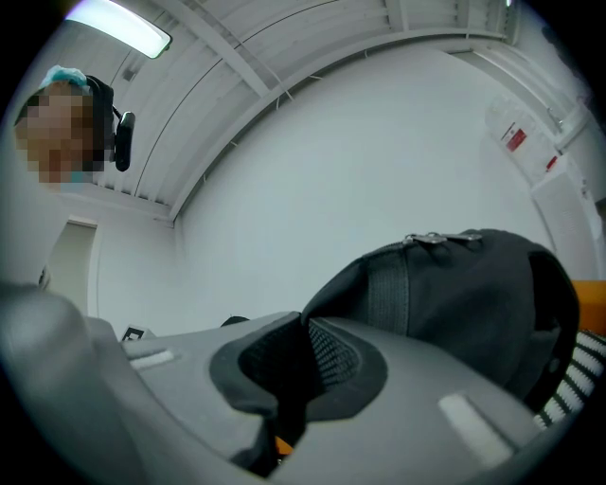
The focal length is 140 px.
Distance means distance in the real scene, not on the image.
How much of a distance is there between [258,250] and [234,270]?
0.284 metres

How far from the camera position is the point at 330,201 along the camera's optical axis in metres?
0.762

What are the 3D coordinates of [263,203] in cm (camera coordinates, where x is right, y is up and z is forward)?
(-28.3, 27.4, 96.9)

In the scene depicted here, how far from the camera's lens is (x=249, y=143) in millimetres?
1169

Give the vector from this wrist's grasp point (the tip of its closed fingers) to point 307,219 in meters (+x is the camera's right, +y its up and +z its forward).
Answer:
(0.026, 0.183, 0.702)

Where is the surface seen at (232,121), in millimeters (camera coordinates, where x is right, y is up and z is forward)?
(-682, 1150, 1042)

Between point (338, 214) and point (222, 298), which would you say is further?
point (222, 298)

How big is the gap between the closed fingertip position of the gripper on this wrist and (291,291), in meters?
0.723

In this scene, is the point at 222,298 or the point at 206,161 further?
the point at 206,161

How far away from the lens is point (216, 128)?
1.106m

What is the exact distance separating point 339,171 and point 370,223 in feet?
1.145

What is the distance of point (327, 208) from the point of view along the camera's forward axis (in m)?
0.765

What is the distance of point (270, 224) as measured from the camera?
919mm

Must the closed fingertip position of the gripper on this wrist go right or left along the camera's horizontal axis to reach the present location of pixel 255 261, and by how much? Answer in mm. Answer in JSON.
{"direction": "left", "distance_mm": 320}

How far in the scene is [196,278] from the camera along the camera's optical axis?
1.218 m

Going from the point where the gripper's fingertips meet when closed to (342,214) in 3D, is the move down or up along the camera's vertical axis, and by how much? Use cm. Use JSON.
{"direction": "up", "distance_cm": 19.7}

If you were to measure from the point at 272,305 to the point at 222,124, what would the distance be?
172.8 centimetres

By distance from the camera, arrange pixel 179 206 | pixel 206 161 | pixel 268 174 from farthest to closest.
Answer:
pixel 179 206 > pixel 206 161 > pixel 268 174

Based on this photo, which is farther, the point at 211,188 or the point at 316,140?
the point at 211,188

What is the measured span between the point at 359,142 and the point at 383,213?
1.553 feet

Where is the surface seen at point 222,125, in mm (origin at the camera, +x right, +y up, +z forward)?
(-818, 1179, 1093)

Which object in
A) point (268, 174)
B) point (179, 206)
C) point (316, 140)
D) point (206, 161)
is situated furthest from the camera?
point (179, 206)

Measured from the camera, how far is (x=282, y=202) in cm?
89.9

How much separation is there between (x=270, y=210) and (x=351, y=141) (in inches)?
26.92

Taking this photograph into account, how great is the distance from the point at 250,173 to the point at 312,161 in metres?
0.559

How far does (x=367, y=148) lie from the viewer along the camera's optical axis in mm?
704

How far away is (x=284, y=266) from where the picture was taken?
830 mm
